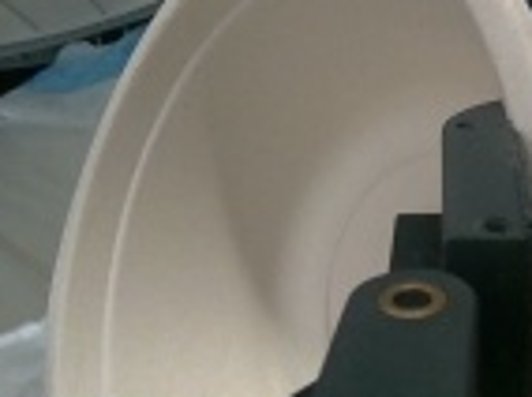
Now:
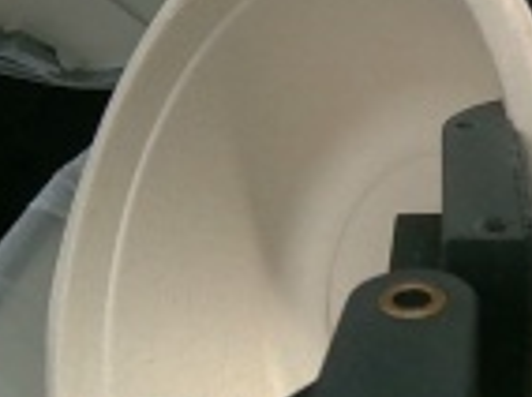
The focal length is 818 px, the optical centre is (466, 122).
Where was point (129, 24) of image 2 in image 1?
out of view
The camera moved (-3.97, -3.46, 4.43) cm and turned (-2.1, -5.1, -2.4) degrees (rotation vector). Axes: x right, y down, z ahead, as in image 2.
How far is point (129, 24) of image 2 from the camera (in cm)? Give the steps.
Same point in image 1: out of view, so can't triangulate
Depth ≈ 32.0 cm
